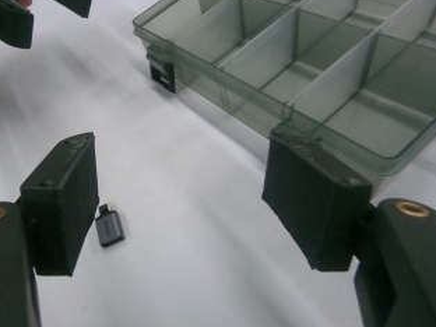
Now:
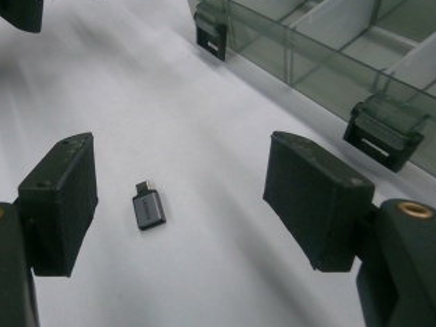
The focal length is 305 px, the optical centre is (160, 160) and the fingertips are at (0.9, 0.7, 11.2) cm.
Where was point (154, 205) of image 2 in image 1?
[114, 225]
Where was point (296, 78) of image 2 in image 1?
[234, 107]
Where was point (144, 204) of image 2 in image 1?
[105, 224]
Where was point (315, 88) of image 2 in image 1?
[249, 115]
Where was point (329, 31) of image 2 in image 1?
[255, 67]
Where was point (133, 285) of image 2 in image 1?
[96, 297]
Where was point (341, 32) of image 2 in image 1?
[267, 68]
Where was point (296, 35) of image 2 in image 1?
[224, 74]
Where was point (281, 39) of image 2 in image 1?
[214, 77]
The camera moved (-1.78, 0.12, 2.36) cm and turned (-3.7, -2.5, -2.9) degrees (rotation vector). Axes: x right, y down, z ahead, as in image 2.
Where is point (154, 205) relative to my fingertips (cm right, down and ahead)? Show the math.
Same point in image 1: (114, 225)
Lens distortion: small
Corrected for the turn = (114, 225) rotated by (3.7, 2.5, 2.9) degrees = (125, 202)
Disparity in x = 125 - 154 = -29 px
Pixels from centre = 125 - 160 = -35 px
Depth = (focal length · move right - pixels from centre · move ahead) / disparity = (305 · (-1.78) - (-35) · 2.36) / (-29) = (-542.9 - (-82.6)) / (-29) = -460.3 / (-29) = 15.9 cm
Right of the camera = (x - centre x) · depth / focal length = (154 - 160) · 15.9 / 305 = -0.3 cm
Down from the camera = (y - centre y) · depth / focal length = (205 - 160) · 15.9 / 305 = 2.3 cm
From the fingertips = (right, down, depth) - fingertips = (-0.3, 2.3, 15.9) - (0.9, 0.7, 11.2) = (-1.2, 1.6, 4.7) cm
Between the fingers? no
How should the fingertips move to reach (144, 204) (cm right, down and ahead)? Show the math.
Same point in image 1: (105, 224)
Lens distortion: small
Corrected for the turn = (105, 224) rotated by (3.7, 2.5, 2.9) degrees = (117, 201)
Disparity in x = 117 - 144 = -27 px
Pixels from centre = 117 - 160 = -43 px
Depth = (focal length · move right - pixels from centre · move ahead) / disparity = (305 · (-1.78) - (-43) · 2.36) / (-27) = (-542.9 - (-101.48)) / (-27) = -441.42 / (-27) = 16.3 cm
Right of the camera = (x - centre x) · depth / focal length = (144 - 160) · 16.3 / 305 = -0.9 cm
Down from the camera = (y - centre y) · depth / focal length = (204 - 160) · 16.3 / 305 = 2.4 cm
From the fingertips = (right, down, depth) - fingertips = (-0.9, 2.4, 16.3) - (0.9, 0.7, 11.2) = (-1.8, 1.7, 5.1) cm
Between the fingers? no
